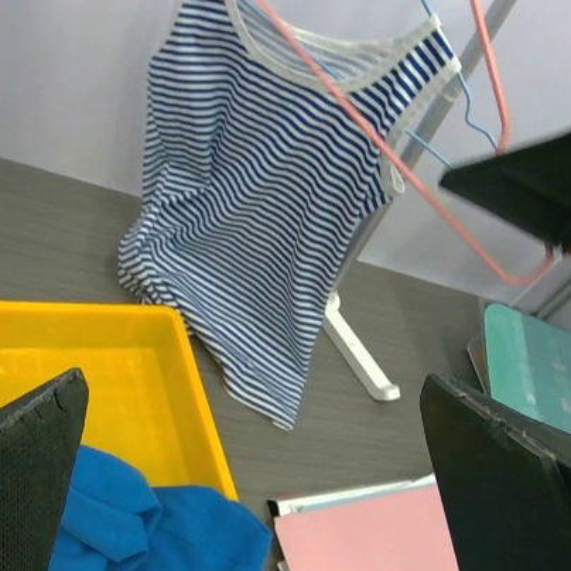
**Tell me whether the blue garment seen at x=160, y=563 is left or right of the end effector. Tell me briefly.**
Left, no doubt.

**In gripper-forward terms, how far away is the blue garment seen at x=160, y=563 from the tips, in millimeters? Tell me briefly.**
About 50 millimeters along the axis.

